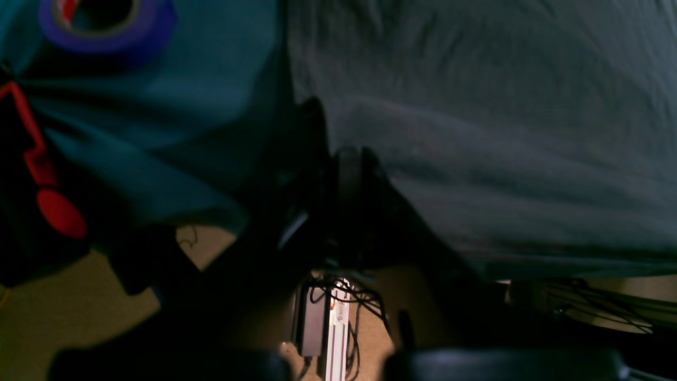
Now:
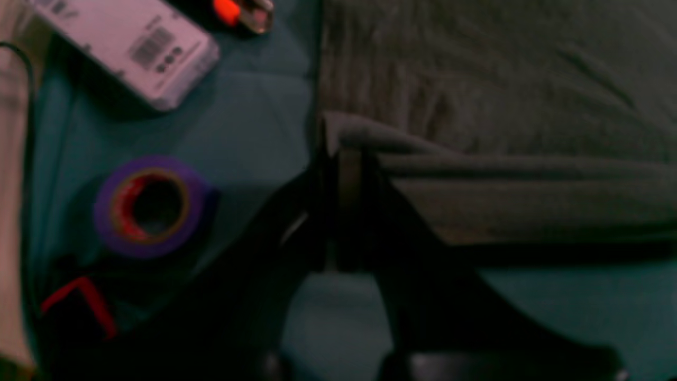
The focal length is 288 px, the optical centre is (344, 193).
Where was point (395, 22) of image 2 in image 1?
out of view
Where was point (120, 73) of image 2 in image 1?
out of view
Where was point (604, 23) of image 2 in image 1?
out of view
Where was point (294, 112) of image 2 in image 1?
out of view
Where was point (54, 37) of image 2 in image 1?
out of view
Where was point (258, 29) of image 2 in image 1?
out of view
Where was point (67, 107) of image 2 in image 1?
out of view
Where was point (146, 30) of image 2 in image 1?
out of view
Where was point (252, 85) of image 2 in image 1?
out of view
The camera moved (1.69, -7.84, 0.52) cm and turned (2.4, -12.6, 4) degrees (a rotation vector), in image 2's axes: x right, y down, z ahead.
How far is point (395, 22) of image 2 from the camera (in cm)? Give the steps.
Match in image 1: out of view, so can't triangulate
Estimated depth ≈ 16.7 cm
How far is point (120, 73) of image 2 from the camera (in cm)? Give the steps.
Match in image 1: out of view, so can't triangulate
Estimated depth ≈ 14.9 cm
